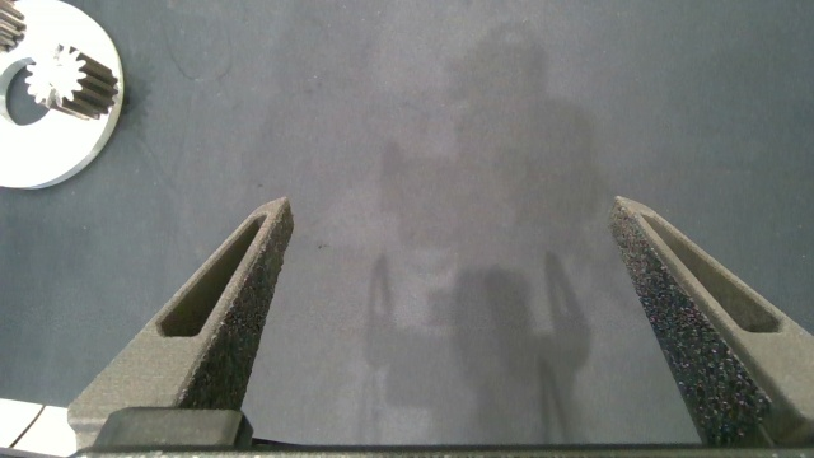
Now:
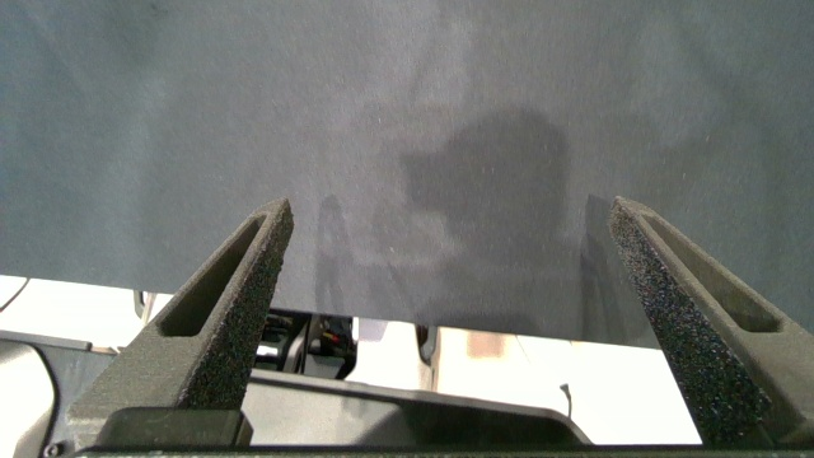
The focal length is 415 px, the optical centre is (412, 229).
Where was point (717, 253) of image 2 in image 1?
[619, 420]
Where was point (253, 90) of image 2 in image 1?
[325, 302]
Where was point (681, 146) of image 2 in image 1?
[588, 350]
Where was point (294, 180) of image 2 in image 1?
[345, 359]
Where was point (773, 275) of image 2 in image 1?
[657, 436]
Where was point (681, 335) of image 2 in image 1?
on the gripper
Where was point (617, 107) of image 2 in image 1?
[547, 324]
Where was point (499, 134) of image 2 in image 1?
[477, 337]
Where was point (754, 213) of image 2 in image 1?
[638, 393]
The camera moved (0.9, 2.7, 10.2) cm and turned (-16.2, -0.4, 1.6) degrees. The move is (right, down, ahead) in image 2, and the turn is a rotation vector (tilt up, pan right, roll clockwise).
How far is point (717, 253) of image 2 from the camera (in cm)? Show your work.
Same point in image 1: (619, 420)
Lens distortion: small
Without the rotation = (619, 420) rotated by (16.2, 0.4, -1.6) degrees = (609, 286)
Parallax in x = 609 - 717 = -108 px
Pixels from centre = 609 - 412 = 197 px
Depth = (focal length × move right - pixels from centre × move ahead) / parallax = (415 × 0.9 - 197 × 10.2) / (-108) = (373.5 - 2009.4) / (-108) = -1635.9 / (-108) = 15.1 cm
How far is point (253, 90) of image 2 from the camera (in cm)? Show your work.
Same point in image 1: (325, 302)
Lens distortion: small
Without the rotation = (325, 302) rotated by (16.2, 0.4, -1.6) degrees = (329, 186)
Parallax in y = 186 - 90 = 96 px
Pixels from centre = 186 - 229 = -43 px
Depth = (focal length × move down - pixels from centre × move ahead) / parallax = (415 × 2.7 - (-43) × 10.2) / 96 = (1120.5 - (-438.6)) / 96 = 1559.1 / 96 = 16.2 cm
